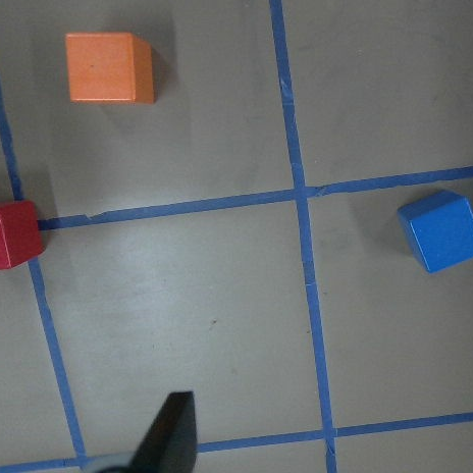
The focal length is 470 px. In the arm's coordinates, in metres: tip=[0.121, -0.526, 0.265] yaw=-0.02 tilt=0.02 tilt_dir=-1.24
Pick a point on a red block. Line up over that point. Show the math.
Red block: at (7, 241)
Where the gripper would land: (312, 251)
Offset right in the picture ≈ -0.244 m
Offset up in the picture ≈ 0.023 m
Picture right, in the arm's axes = (cos(yaw), sin(yaw)) = (cos(-0.02), sin(-0.02)) = (1.000, -0.020)
Picture up, in the arm's axes = (-sin(yaw), cos(yaw)) = (0.020, 1.000)
Move = offset right × picture right + offset up × picture up = -0.244 × (1.000, -0.020) + 0.023 × (0.020, 1.000) = (-0.244, 0.028) m
New position = tip + move = (0.121, -0.526) + (-0.244, 0.028) = (-0.123, -0.498) m
Distance to move = √((-0.244)² + 0.028²) = 0.246 m
Lined up already (within 0.02 m)? 0.246 ≥ 0.02, so no
